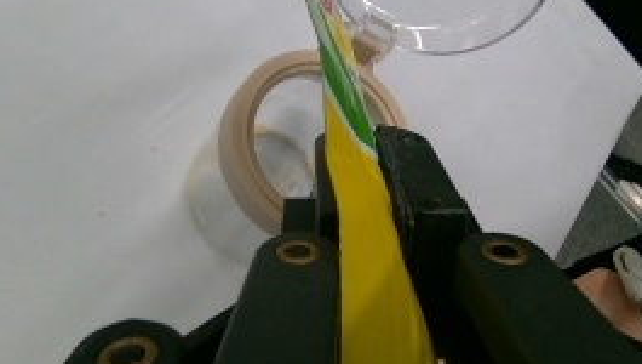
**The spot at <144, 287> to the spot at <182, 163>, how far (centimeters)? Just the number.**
6.6

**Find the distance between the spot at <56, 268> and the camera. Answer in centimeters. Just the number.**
24.3

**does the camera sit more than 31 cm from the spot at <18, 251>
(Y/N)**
N.

